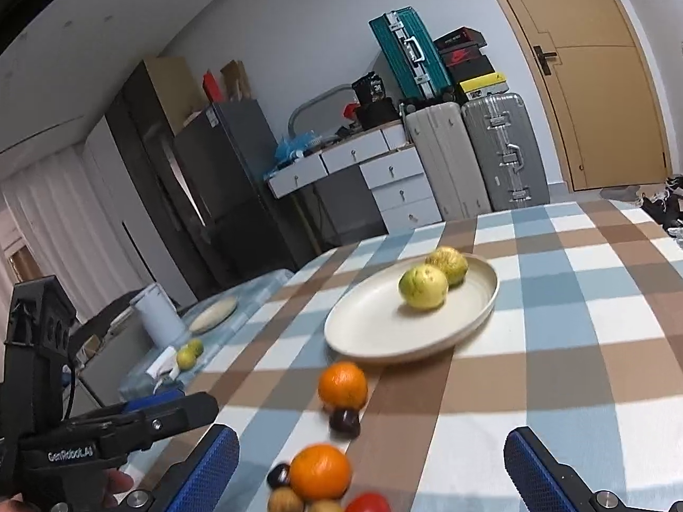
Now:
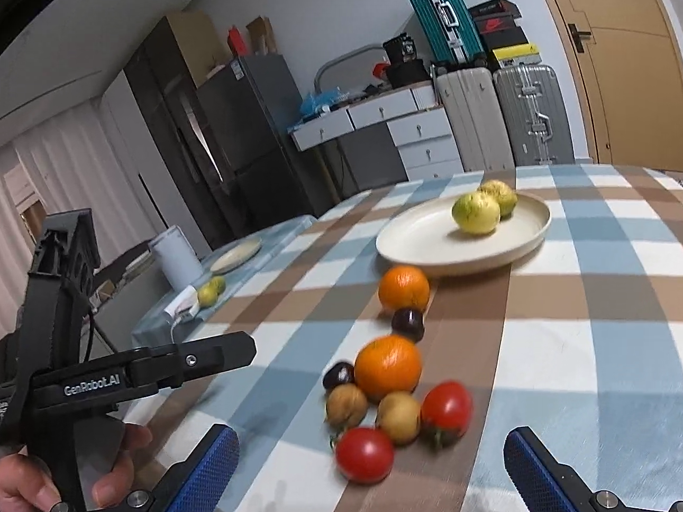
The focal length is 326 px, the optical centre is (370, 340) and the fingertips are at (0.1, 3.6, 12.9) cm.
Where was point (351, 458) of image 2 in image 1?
out of view
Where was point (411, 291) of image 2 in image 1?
[346, 390]
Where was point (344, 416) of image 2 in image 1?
out of view
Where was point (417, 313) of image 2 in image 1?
[352, 412]
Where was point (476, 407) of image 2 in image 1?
out of view
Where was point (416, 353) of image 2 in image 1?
[346, 458]
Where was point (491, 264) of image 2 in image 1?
[431, 351]
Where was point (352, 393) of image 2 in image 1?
[287, 497]
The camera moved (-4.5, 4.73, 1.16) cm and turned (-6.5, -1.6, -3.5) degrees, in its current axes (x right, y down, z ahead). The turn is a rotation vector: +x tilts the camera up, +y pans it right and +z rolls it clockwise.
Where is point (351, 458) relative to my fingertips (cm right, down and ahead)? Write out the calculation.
Match in image 1: out of view, so can't triangulate
Depth by eye ≈ 15.7 cm
Right of the camera ≈ -1.0 cm
Down from the camera ≈ 6.0 cm
Offset = (right, down, depth) - fingertips = (-1.0, 6.0, 15.7) - (0.1, 3.6, 12.9) = (-1.1, 2.4, 2.8) cm
Between the fingers? no
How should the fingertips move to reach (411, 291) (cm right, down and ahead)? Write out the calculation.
Match in image 1: (346, 390)
Lens distortion: small
Corrected for the turn = (346, 390) rotated by (6.5, 1.6, 3.5) degrees = (353, 351)
Shift in y = 351 - 291 = 60 px
Pixels from centre = 351 - 340 = 11 px
Depth = (focal length × move down - pixels from centre × move ahead) / shift = (326 × 4.73 - 11 × 1.16) / 60 = (1541.98 - 12.76) / 60 = 1529.22 / 60 = 25.5 cm
Right of the camera = (x - centre x) × depth / focal length = (411 - 370) × 25.5 / 326 = 3.2 cm
Down from the camera = (y - centre y) × depth / focal length = (291 - 340) × 25.5 / 326 = -3.8 cm
Offset = (right, down, depth) - fingertips = (3.2, -3.8, 25.5) - (0.1, 3.6, 12.9) = (3.1, -7.4, 12.6) cm
Between the fingers? no
